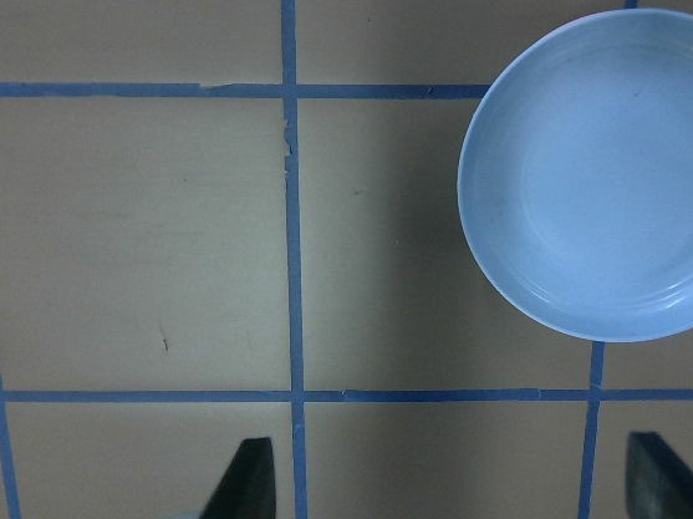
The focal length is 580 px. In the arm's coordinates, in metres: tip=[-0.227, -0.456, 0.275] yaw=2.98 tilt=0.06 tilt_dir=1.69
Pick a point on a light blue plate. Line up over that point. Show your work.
Light blue plate: at (623, 146)
Going straight down, the gripper lands at: (413, 251)
Gap right in the image: about 0.157 m
Gap up in the image: about 0.077 m
Image right, in the arm's axes = (cos(yaw), sin(yaw)) = (cos(2.98), sin(2.98)) = (-0.987, 0.161)
Image up, in the arm's axes = (-sin(yaw), cos(yaw)) = (-0.161, -0.987)
Move = gap right * image right + gap up * image up = 0.157 * (-0.987, 0.161) + 0.077 * (-0.161, -0.987) = (-0.167, -0.051) m
New position = tip + move = (-0.227, -0.456) + (-0.167, -0.051) = (-0.394, -0.507) m
Length of the move = sqrt((-0.167)^2 + (-0.051)^2) = 0.175 m
Already lined up (within 0.02 m)? 0.175 >= 0.02, so no
